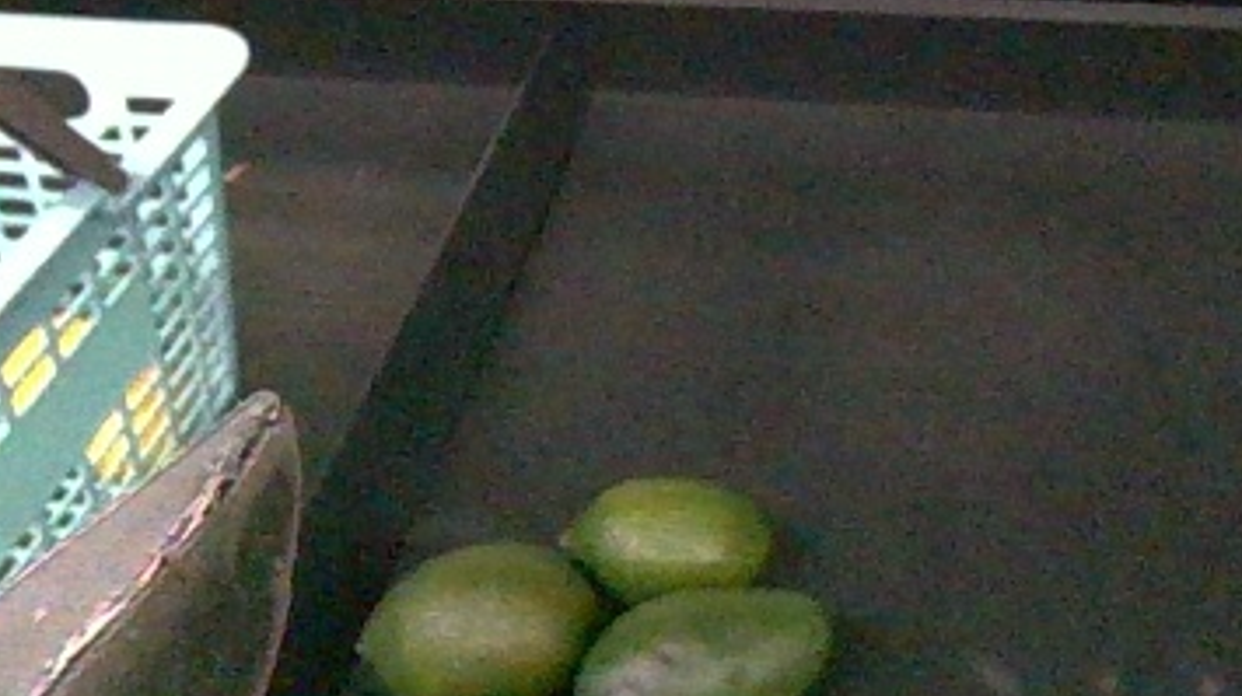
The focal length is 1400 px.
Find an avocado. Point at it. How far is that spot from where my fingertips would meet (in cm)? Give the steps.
Where the fingertips would meet: pixel (863, 455), depth ≈ 10.0 cm
Avocado: pixel (694, 669), depth ≈ 51.3 cm
Forward = object depth - fingertip depth = 51.3 - 10.0 = 41.3 cm
Right of the fingertips ≈ -3.0 cm
Down from the fingertips ≈ 17.2 cm
Straight-line distance = √(forward² + right² + down²) = √(41.3² + (-3.0)² + 17.2²) = 44.8 cm
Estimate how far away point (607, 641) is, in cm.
53.4
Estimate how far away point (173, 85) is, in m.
0.567
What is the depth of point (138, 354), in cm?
54.3
